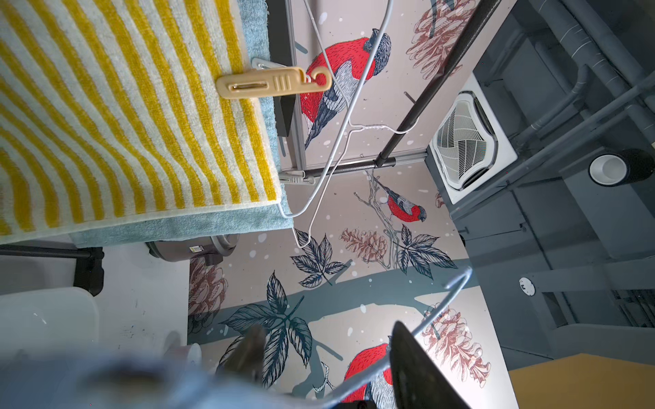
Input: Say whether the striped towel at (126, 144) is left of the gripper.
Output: Yes.
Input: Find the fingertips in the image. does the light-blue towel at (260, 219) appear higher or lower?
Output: Higher.
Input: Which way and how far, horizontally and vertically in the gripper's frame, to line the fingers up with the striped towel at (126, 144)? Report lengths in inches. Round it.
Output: 6 in to the left, 2 in up.
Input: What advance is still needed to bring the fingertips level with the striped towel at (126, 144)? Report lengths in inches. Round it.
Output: 4 in.
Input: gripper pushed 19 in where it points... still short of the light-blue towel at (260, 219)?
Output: No.
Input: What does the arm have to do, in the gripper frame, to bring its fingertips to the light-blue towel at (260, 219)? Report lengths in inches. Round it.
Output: 4 in to the left, 5 in down, 11 in forward.
